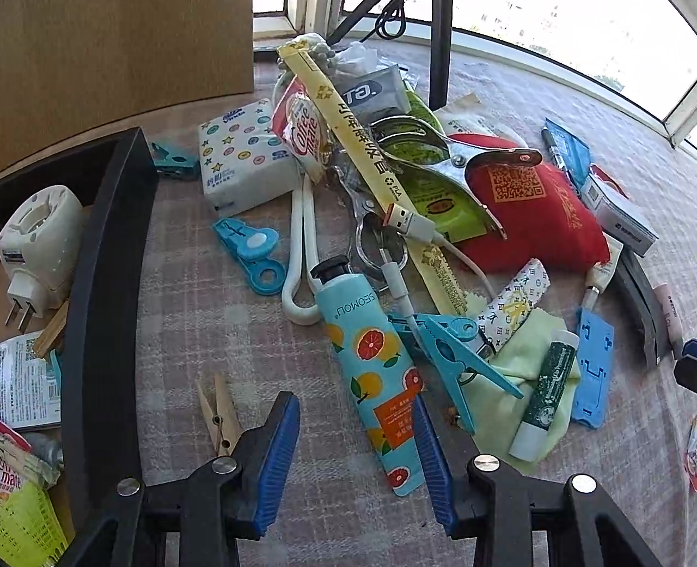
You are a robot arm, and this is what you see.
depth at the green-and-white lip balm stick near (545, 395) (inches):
5.4
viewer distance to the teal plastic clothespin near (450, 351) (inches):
5.3
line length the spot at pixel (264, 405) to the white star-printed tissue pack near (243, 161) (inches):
5.0
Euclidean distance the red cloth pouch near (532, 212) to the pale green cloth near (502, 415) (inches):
4.6
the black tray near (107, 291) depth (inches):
4.9
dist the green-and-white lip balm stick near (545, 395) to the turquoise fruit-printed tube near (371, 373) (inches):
3.5
